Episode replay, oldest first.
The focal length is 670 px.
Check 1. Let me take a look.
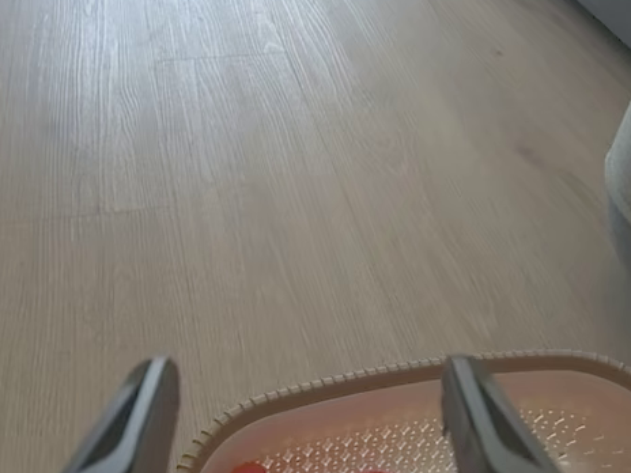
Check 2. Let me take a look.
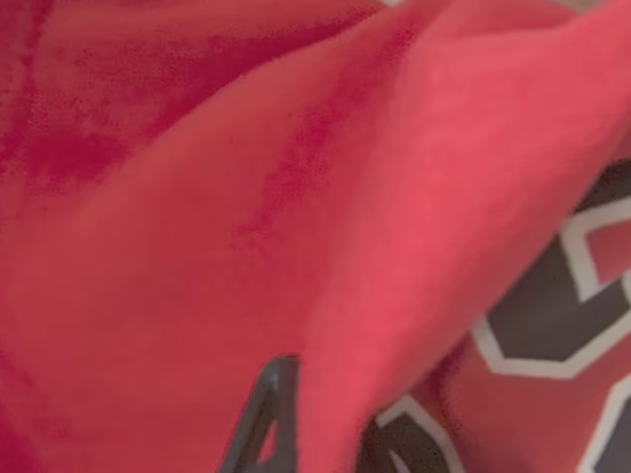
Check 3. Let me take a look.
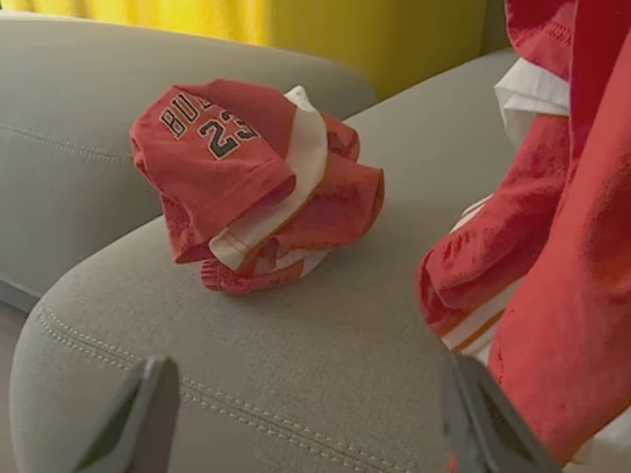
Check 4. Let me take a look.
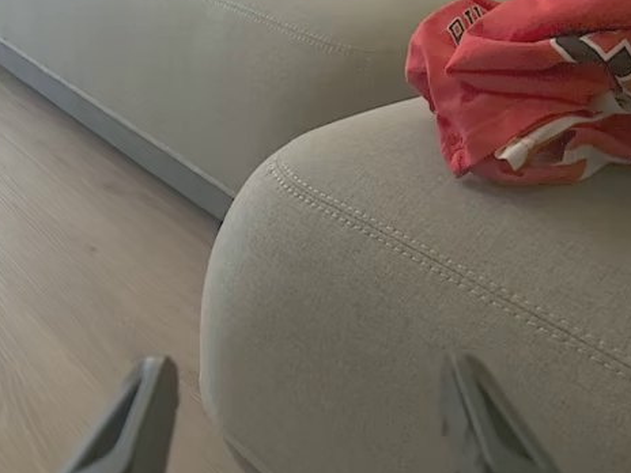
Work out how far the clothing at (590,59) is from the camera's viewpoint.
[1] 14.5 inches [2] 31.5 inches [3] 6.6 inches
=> 1
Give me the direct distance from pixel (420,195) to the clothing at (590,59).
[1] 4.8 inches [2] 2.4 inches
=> 1
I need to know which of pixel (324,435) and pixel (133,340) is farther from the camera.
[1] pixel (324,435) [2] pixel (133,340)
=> 2
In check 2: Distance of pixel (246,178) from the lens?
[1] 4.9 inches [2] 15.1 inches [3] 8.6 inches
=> 1
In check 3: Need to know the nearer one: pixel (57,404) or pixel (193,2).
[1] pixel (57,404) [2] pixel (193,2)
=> 1
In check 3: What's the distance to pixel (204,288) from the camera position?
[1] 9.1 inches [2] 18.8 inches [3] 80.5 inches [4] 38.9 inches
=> 2
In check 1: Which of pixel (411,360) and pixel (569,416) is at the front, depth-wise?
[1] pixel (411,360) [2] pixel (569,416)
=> 2
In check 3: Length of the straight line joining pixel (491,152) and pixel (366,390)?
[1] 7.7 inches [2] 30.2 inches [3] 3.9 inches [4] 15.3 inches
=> 4
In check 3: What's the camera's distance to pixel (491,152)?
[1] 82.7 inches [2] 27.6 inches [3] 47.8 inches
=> 2
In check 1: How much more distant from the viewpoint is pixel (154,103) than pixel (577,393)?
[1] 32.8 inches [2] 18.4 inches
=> 2
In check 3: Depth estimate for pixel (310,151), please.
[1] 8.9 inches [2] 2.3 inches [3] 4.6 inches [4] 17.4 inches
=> 4
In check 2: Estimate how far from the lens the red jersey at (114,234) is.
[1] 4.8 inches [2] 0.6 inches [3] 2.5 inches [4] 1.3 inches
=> 1
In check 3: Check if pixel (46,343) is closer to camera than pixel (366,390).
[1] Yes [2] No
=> 2
